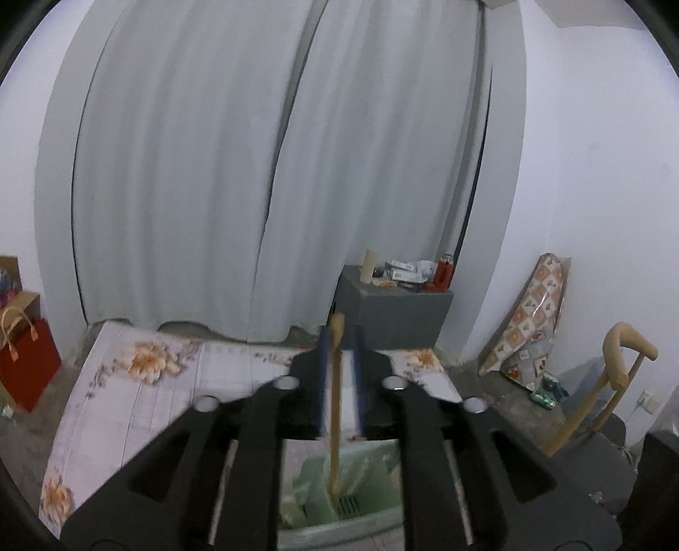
Depth difference? the spot at [472, 126] vs. the spot at [276, 428]. Measure in inches.
Around 46.9 in
How far into the scene is the spot at [536, 192], counting from the camera? Measure in inches.
Around 42.9 in
Order the spot at [425, 416] and the spot at [452, 174] by distance to the camera: which is closest?
The spot at [425, 416]
